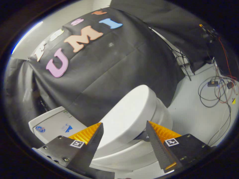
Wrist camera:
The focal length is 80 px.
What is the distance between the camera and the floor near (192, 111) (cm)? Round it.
38 centimeters

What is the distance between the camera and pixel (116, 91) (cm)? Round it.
69 centimeters

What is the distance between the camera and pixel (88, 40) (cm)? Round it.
65 centimeters

